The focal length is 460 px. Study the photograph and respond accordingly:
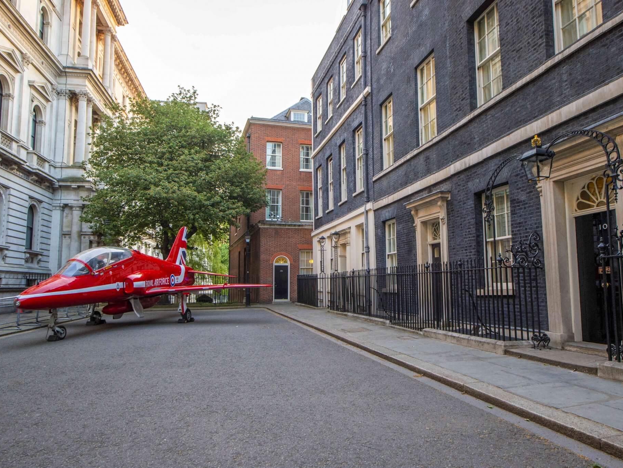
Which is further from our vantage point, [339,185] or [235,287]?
[339,185]

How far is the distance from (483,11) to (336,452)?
1020 centimetres

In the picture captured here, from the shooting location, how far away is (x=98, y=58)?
3630cm

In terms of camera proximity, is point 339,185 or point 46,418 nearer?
point 46,418

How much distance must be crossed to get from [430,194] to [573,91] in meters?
4.52

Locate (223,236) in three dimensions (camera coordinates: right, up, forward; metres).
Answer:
(-5.17, -0.14, 26.97)

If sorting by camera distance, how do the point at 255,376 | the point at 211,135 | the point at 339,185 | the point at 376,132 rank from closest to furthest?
the point at 255,376, the point at 376,132, the point at 339,185, the point at 211,135

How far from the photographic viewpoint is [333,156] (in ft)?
69.7

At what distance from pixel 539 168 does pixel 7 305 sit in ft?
49.6

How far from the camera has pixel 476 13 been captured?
33.8 feet

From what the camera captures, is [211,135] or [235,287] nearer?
[235,287]

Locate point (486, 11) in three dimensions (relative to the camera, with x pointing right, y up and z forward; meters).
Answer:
(3.93, 4.99, 10.22)

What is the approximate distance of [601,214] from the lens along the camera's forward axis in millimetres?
7118

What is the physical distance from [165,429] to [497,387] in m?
3.59

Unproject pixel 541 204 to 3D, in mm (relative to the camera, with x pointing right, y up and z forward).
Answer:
(4011, 519, 7938)

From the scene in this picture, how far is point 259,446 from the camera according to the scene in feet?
11.8

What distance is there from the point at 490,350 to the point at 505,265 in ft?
4.79

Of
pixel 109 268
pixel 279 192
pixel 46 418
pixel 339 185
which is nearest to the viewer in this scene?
pixel 46 418

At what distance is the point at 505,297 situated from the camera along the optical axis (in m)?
8.82

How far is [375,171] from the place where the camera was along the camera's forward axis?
645 inches

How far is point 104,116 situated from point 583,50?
82.9ft

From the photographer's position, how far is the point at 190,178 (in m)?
22.2

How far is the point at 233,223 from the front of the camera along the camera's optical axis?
978 inches
